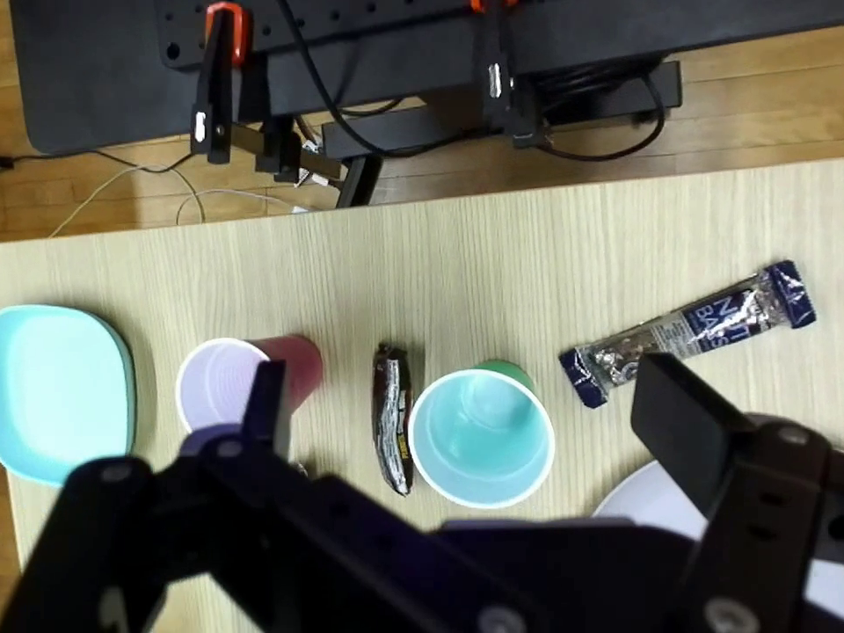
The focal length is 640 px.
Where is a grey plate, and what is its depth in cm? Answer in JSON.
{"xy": [656, 501], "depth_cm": 48.8}
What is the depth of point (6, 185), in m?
1.647
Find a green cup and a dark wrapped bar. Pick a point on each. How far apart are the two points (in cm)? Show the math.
Green cup: pixel (482, 440), depth ≈ 51.6 cm
Dark wrapped bar: pixel (390, 418), depth ≈ 53.3 cm
Gap in the image plane ≈ 7.3 cm
Depth gap = 53.3 - 51.6 = 1.7 cm
Distance = √(gap in the image plane² + depth gap²) = √(7.3² + 1.7²) = 7.5 cm
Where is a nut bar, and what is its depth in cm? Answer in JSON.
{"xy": [710, 324], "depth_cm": 46.1}
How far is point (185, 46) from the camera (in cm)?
45.7
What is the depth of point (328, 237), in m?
0.557
